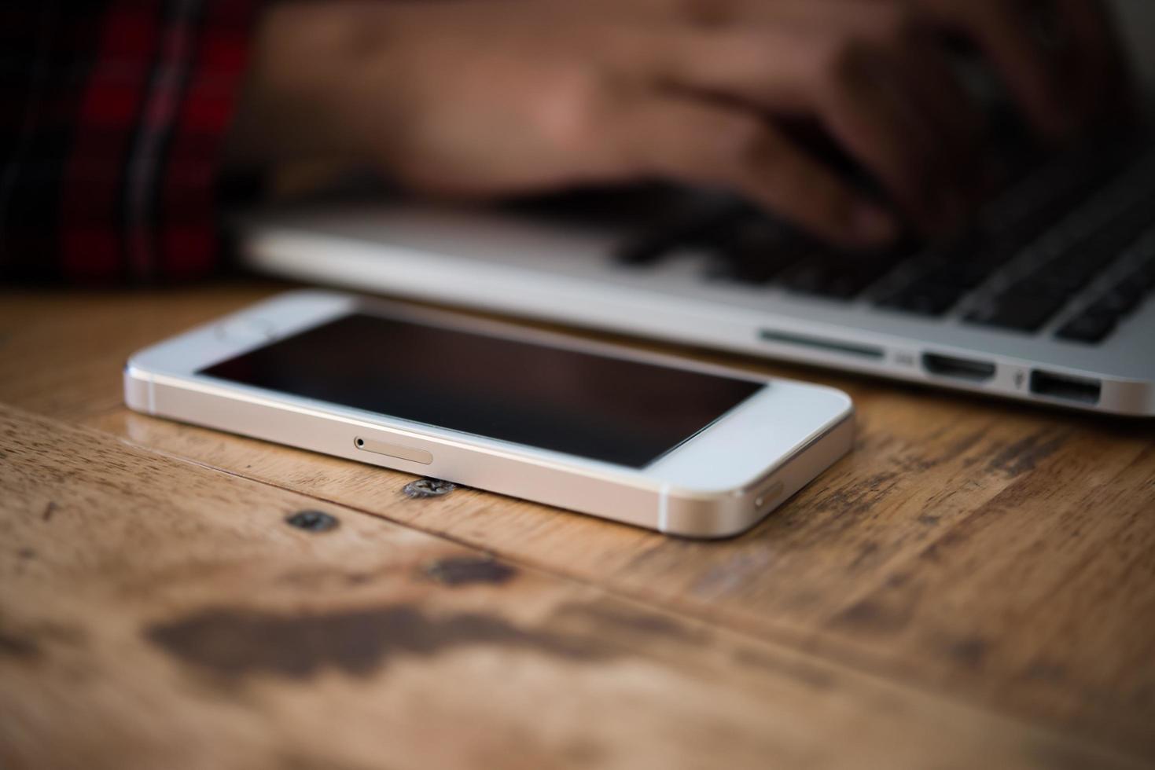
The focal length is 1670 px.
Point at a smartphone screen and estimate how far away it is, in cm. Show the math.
Location: (495, 386)
Endpoints: (200, 373), (750, 396)
Size in pixels = sqrt((750 - 200)**2 + (396 - 373)**2) = 550 px
Actual size ~ 9.2 cm
Distance = focal length * actual size / size in pixels = 1670 * 9.2 / 550 = 27.9 cm
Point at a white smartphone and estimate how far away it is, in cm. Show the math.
Location: (500, 406)
Endpoints: (137, 354), (835, 459)
Size in pixels = sqrt((835 - 137)**2 + (459 - 354)**2) = 706 px
Actual size ~ 11.4 cm
Distance = focal length * actual size / size in pixels = 1670 * 11.4 / 706 = 27.0 cm
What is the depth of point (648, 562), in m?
0.237
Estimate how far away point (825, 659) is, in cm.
21.8
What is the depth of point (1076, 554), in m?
0.240
